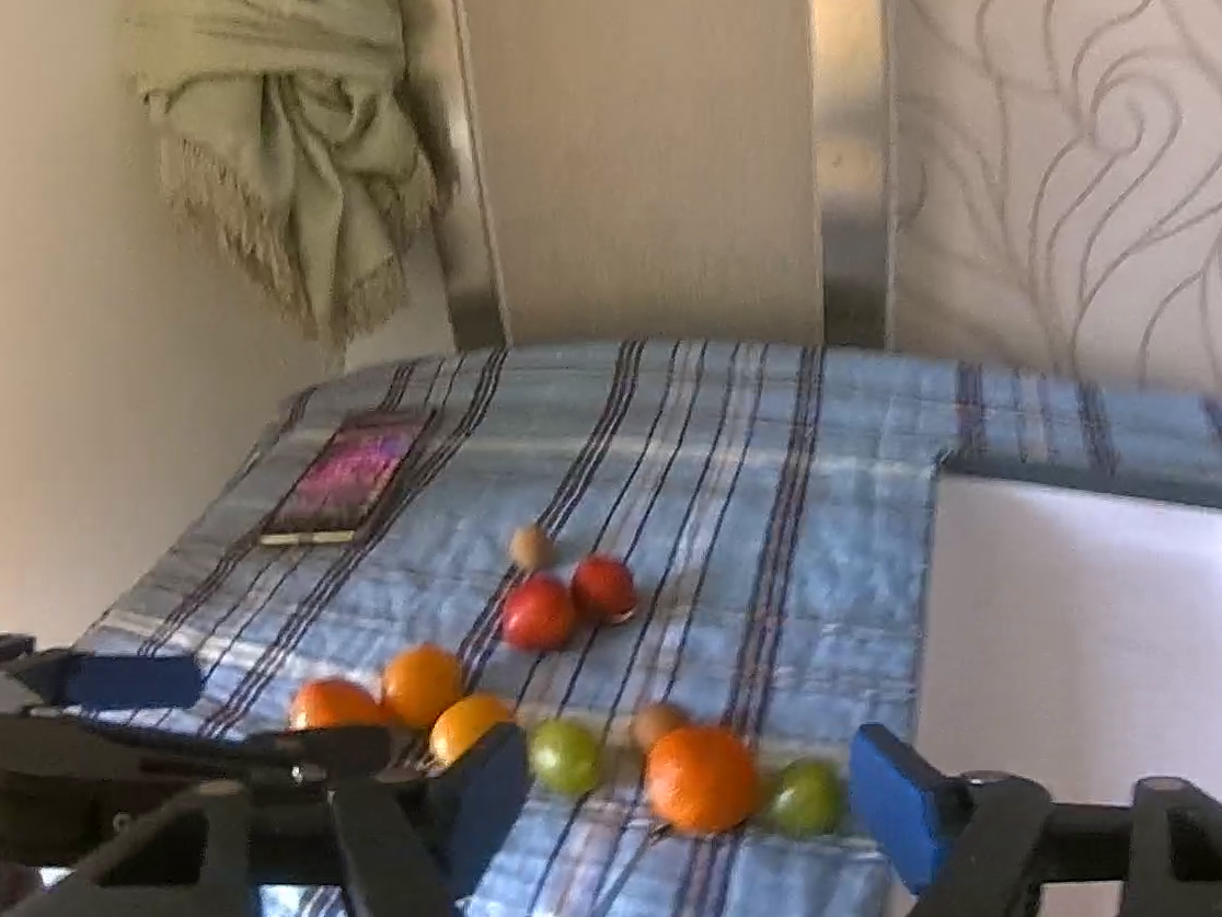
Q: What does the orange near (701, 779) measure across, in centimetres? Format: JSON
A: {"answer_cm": 3.7}
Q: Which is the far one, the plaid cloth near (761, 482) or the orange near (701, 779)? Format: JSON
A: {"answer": "plaid cloth"}
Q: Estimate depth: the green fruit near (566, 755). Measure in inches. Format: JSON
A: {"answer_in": 11.0}
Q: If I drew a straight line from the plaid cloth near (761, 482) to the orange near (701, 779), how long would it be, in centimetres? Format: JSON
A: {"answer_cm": 23.1}
